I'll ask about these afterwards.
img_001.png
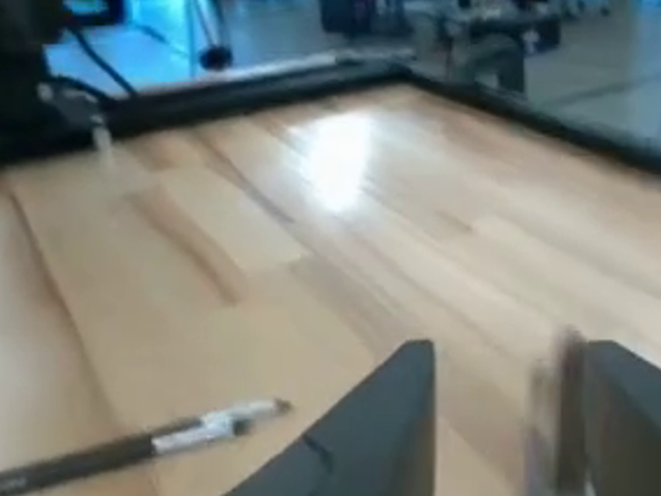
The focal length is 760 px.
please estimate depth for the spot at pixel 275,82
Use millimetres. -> 783 millimetres
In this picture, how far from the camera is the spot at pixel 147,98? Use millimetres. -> 735 millimetres
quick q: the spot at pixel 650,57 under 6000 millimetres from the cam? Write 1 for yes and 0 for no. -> 1
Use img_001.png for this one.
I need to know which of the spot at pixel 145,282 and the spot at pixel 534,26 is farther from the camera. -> the spot at pixel 534,26
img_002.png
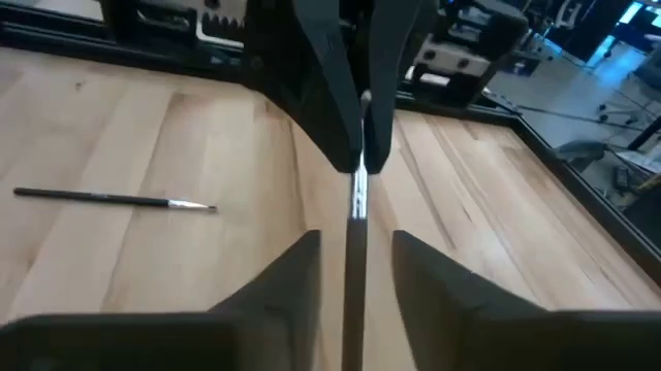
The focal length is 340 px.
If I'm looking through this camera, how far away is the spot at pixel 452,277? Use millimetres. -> 73 millimetres
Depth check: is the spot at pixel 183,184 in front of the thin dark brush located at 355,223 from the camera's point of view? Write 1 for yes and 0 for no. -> 0
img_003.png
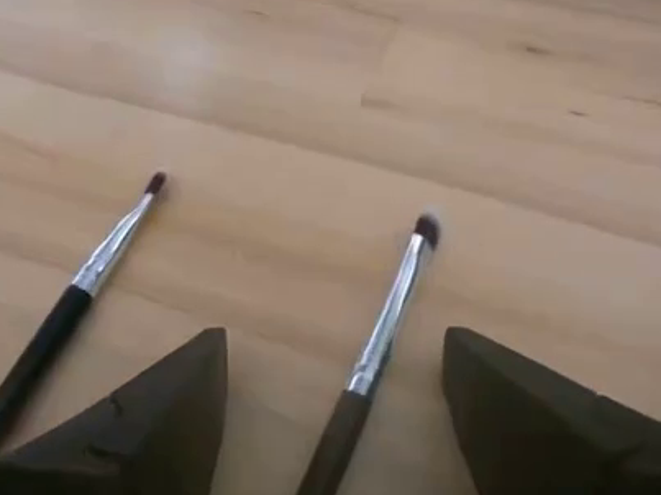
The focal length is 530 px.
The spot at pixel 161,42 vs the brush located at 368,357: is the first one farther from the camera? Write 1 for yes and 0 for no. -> 1
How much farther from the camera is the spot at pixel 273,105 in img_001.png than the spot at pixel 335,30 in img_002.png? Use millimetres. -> 633 millimetres
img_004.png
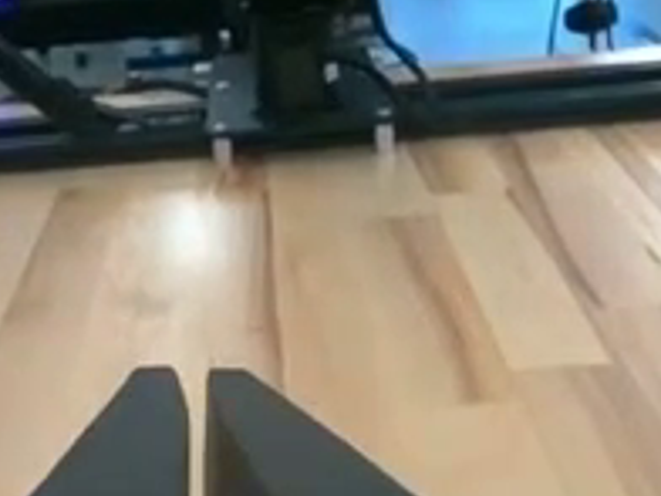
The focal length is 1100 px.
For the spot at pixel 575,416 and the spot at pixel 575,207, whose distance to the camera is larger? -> the spot at pixel 575,207
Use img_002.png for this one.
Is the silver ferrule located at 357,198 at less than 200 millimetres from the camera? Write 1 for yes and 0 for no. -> 1
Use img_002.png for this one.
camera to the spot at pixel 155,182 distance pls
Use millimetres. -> 282 millimetres
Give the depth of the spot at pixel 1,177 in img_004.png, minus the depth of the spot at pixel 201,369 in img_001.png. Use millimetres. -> 373 millimetres
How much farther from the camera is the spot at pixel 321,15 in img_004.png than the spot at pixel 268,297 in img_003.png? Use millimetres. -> 610 millimetres
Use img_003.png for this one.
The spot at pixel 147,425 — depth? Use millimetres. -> 62 millimetres
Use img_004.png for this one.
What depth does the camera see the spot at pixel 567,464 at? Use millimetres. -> 417 millimetres
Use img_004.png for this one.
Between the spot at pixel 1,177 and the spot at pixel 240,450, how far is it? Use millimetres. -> 686 millimetres
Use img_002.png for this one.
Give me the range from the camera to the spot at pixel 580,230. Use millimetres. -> 397 millimetres
